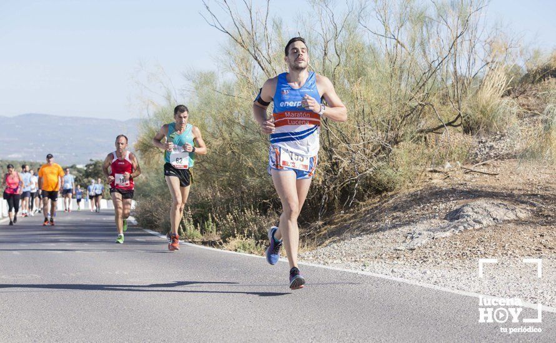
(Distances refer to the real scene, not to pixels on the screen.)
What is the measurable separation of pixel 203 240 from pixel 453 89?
640 centimetres

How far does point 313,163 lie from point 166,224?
1067 centimetres

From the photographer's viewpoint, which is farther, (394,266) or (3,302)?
(394,266)

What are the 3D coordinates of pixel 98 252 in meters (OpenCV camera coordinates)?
(-2.84, 1.28, 11.42)

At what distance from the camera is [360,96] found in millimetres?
13367

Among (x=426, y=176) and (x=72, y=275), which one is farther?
(x=426, y=176)

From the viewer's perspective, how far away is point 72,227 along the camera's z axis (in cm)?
2011

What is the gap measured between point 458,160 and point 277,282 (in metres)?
8.59

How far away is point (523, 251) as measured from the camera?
854cm

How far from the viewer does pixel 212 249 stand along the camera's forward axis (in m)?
11.4

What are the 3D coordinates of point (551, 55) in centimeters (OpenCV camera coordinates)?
(838, -355, 2214)

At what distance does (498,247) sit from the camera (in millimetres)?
8773

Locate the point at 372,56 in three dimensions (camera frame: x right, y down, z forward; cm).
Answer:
(188, -229, 1434)

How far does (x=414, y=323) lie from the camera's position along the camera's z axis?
527cm

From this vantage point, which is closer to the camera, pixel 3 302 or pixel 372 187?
pixel 3 302

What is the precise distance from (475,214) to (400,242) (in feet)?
3.67

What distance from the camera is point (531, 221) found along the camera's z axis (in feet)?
32.1

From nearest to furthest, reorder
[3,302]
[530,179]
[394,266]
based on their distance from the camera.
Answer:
[3,302] → [394,266] → [530,179]

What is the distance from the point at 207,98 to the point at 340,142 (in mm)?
6750

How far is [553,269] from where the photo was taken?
7504 mm

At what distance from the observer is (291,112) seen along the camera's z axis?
6.62 m

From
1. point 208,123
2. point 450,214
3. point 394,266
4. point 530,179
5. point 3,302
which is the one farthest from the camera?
point 208,123

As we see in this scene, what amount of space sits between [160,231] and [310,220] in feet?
14.5
